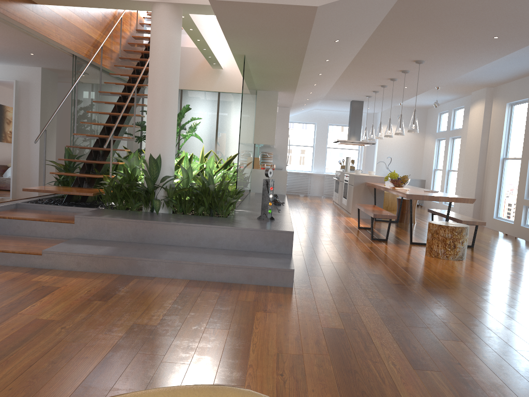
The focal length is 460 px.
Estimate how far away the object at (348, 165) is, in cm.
1068.1
